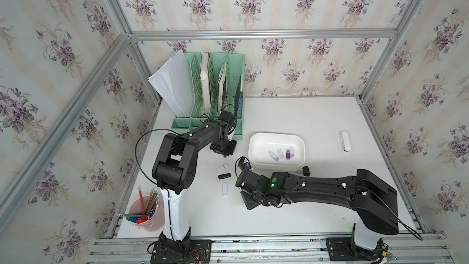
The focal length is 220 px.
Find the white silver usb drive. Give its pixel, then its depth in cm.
(211, 181), 91.3 cm
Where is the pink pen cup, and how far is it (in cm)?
(147, 213), 77.5 cm
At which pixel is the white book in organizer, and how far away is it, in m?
(204, 69), 0.966 m
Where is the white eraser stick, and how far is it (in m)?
(346, 143), 1.005 m
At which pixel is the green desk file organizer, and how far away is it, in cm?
(216, 83), 100.1 cm
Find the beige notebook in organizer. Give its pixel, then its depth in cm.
(222, 76), 102.0 cm
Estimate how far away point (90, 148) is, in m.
0.769
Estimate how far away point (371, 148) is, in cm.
103.8
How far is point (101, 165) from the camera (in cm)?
81.6
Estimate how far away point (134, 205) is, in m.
0.754
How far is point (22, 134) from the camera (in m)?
0.539
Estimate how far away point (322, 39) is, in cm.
102.6
